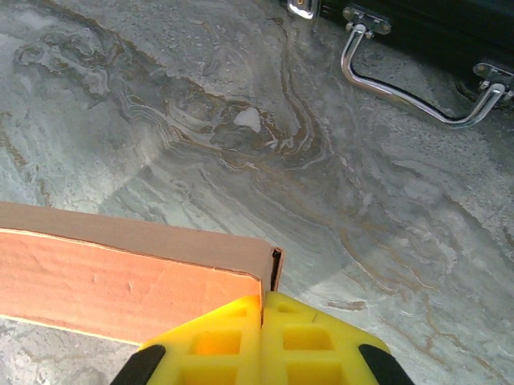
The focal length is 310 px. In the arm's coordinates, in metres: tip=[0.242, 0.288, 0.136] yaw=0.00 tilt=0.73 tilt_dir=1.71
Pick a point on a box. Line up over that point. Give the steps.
Box: at (115, 278)
Going straight down, the gripper lands at: (284, 296)
Offset right in the picture ≈ -0.048 m
Offset up in the picture ≈ 0.010 m
Picture right, in the arm's axes = (cos(yaw), sin(yaw)) = (cos(0.00), sin(0.00)) = (1.000, 0.000)
Picture up, in the arm's axes = (-sin(yaw), cos(yaw)) = (0.000, 1.000)
Move = offset right * picture right + offset up * picture up = -0.048 * (1.000, 0.000) + 0.010 * (0.000, 1.000) = (-0.048, 0.010) m
Goal = tip + move = (0.242, 0.288) + (-0.048, 0.010) = (0.194, 0.298) m
Distance to move = sqrt((-0.048)^2 + 0.010^2) = 0.049 m
Lined up to begin with (within 0.02 m)? 0.049 >= 0.02, so no
